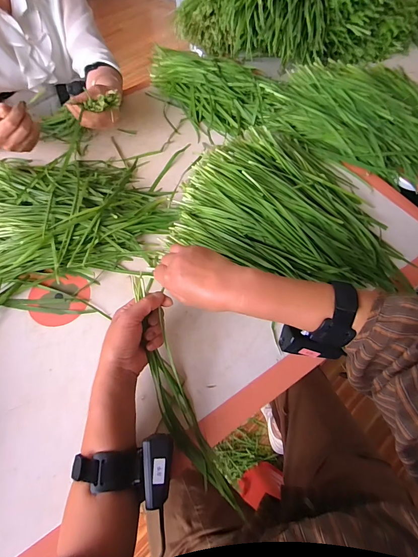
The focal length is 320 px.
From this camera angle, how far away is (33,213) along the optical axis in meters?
0.54

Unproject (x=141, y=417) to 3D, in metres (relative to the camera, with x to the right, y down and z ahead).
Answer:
(-0.087, 0.178, 0.405)

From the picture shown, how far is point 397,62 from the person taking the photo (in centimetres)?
82.7

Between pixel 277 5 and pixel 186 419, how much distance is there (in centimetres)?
87.5

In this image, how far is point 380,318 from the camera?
12.14 inches

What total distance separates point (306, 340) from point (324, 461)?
29.8 cm

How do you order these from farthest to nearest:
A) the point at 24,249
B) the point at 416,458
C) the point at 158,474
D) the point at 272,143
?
the point at 272,143 > the point at 24,249 > the point at 158,474 > the point at 416,458

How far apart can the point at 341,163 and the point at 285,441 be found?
0.56 metres

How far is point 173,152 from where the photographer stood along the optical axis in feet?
2.18

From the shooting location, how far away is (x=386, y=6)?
0.76m

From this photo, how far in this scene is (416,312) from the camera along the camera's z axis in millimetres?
290

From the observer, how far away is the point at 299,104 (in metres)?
0.66

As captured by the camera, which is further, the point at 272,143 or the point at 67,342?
the point at 272,143

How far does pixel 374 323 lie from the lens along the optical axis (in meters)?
0.31

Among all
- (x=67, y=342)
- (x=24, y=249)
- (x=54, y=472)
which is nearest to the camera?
(x=54, y=472)

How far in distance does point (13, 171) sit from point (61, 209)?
13.0cm

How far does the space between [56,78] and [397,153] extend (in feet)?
2.68

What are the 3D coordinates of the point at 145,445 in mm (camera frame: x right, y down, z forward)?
(-71, 187, 353)

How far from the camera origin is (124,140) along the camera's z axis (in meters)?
0.69

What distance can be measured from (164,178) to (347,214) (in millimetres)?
348

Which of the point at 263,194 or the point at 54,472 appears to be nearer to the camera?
the point at 54,472

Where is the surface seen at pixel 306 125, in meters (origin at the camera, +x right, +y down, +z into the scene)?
(0.202, -0.318, 0.656)

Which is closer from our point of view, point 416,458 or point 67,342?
point 416,458
